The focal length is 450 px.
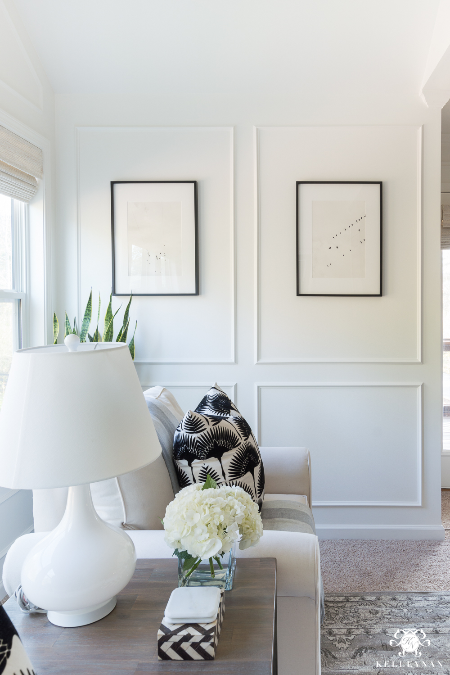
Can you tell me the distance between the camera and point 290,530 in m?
1.50

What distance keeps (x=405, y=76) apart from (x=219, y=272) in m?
1.51

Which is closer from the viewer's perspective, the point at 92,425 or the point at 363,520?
the point at 92,425

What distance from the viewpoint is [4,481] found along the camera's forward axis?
77 cm

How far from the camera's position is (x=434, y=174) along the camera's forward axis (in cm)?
259

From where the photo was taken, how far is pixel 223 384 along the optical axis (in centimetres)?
264

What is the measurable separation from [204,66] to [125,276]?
1240mm

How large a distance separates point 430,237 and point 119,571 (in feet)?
8.03

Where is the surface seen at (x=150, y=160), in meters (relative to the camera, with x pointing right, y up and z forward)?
(-0.43, 1.03, 2.60)

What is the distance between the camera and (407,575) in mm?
2229

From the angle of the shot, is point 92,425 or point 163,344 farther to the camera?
point 163,344

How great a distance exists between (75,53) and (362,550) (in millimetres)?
3134

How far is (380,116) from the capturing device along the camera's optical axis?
2.56m

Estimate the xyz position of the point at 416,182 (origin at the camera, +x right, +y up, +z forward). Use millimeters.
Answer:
(1107, 900, 2590)

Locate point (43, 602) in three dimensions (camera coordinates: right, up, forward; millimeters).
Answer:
(-341, -497, 838)

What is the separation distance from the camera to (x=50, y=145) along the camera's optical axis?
2535 millimetres

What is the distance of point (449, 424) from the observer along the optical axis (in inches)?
137

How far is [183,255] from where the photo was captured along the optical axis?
103 inches

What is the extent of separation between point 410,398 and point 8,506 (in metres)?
2.26

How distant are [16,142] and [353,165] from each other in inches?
71.4

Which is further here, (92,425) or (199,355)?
(199,355)
